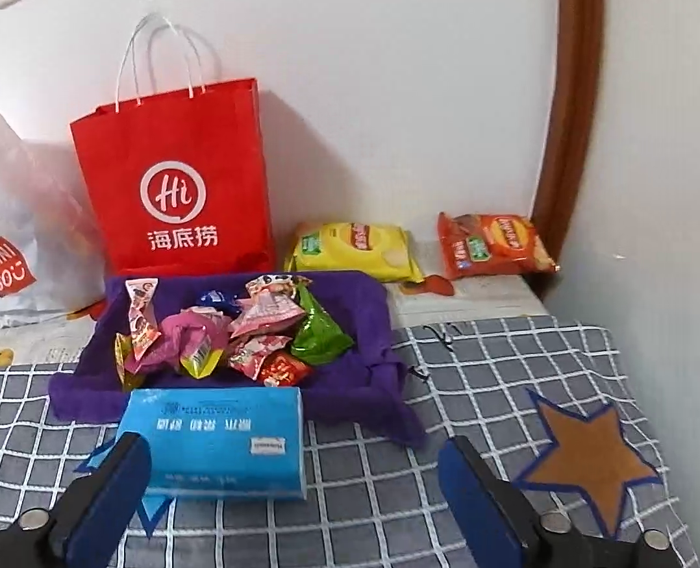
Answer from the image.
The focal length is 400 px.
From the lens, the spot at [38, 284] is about 42.6 cm away.
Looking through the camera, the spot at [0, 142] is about 33.1 cm away.
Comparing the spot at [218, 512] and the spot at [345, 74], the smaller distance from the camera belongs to the spot at [218, 512].
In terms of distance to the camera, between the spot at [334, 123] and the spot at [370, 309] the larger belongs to the spot at [334, 123].
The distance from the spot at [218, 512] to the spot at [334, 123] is 49.6 cm.
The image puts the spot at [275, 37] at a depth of 44.7 cm.
